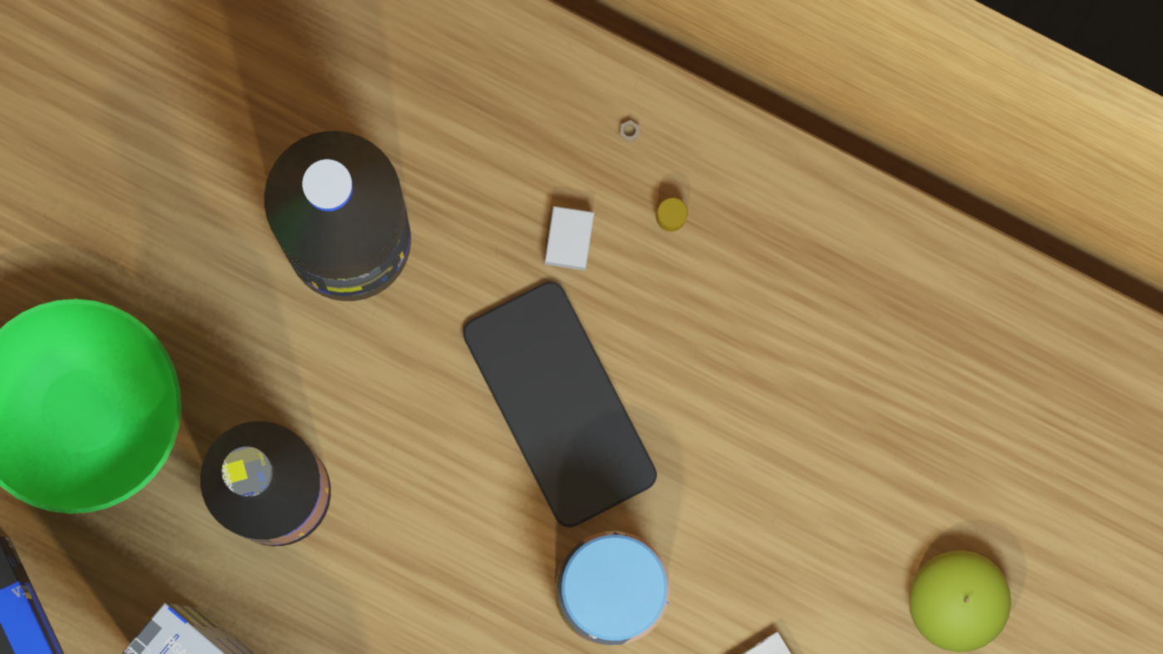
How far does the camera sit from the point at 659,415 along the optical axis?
2.62 metres

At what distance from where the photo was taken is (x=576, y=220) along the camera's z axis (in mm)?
2612

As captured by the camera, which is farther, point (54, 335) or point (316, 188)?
point (54, 335)

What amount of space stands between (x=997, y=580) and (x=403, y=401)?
429 millimetres

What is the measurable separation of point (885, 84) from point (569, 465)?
0.36 m

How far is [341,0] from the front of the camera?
8.673 ft

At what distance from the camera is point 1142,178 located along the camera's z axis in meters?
2.33

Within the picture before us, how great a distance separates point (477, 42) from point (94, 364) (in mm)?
350

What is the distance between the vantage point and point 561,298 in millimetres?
2620

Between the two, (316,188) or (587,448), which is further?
(587,448)

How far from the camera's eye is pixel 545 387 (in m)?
2.62

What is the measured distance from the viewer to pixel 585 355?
261.7 cm

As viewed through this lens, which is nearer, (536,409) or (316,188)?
(316,188)

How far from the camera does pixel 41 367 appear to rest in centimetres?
261.0

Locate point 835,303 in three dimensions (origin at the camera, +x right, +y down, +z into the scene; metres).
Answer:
(0.178, -0.017, 2.632)

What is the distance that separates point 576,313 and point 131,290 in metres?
0.31

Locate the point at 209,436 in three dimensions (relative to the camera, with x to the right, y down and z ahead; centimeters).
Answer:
(-25.8, 7.7, 261.5)
